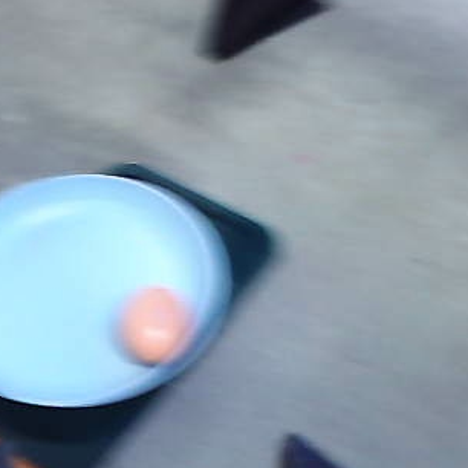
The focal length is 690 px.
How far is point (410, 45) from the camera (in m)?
0.671
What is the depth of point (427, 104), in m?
0.614
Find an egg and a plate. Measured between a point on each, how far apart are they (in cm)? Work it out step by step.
Egg: pixel (155, 328), depth ≈ 45.4 cm
Plate: pixel (32, 277), depth ≈ 51.6 cm
Difference across the image ≈ 9.7 cm
Depth difference = 51.6 - 45.4 = 6.2 cm
Straight-line distance = √(difference across the image² + depth difference²) = √(9.7² + 6.2²) = 11.5 cm
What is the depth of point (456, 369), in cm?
44.9
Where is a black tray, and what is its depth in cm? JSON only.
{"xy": [63, 441], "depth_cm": 43.5}
